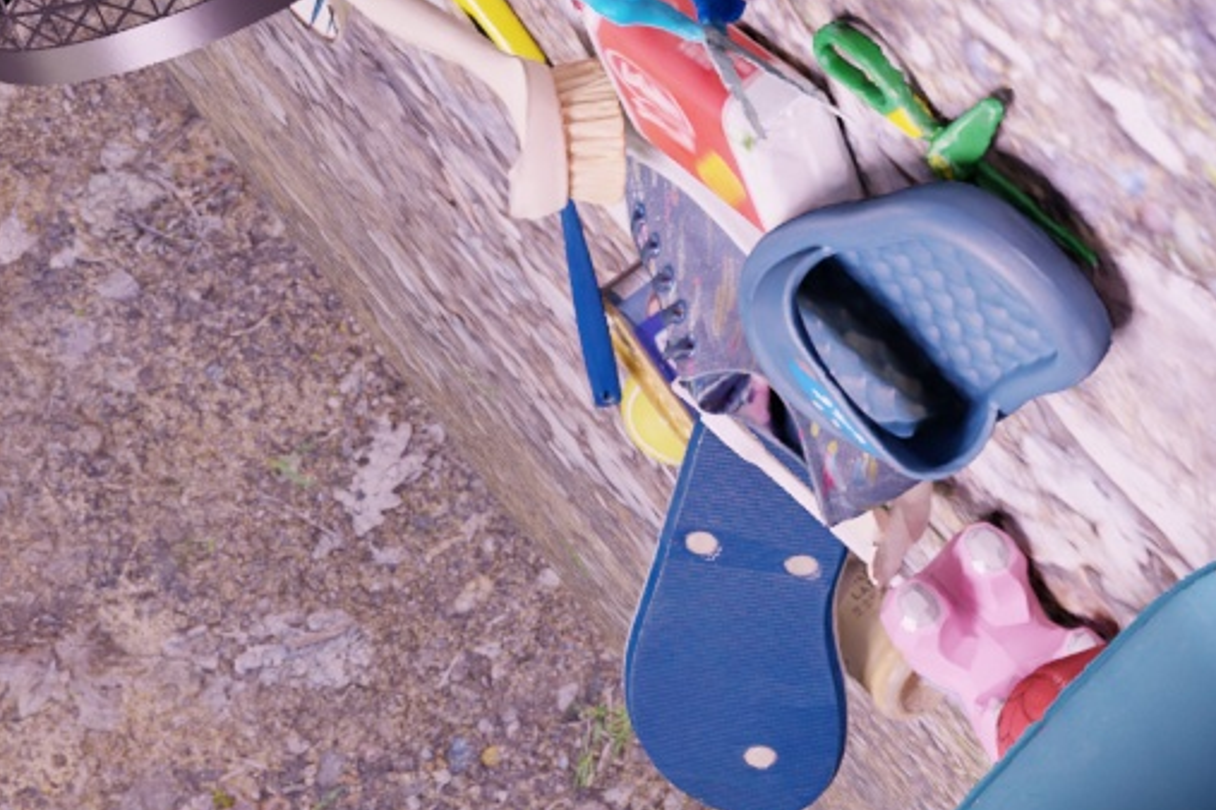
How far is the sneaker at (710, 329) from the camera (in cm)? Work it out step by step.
Opposite edges: (626, 132), (914, 518)
True span across the view: about 19.6 cm
Apparent span = sqrt((914 - 626)^2 + (518 - 132)^2) = 482 px
Focal length: about 2200 px
Depth = focal length * true span / apparent span = 2200 * 19.6 / 482 = 89.5 cm
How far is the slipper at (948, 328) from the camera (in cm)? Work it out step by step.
Opposite edges: (773, 394), (1069, 255)
True span across the view: about 10.8 cm
Apparent span = sqrt((1069 - 773)^2 + (394 - 255)^2) = 327 px
Depth = focal length * true span / apparent span = 2200 * 10.8 / 327 = 72.7 cm
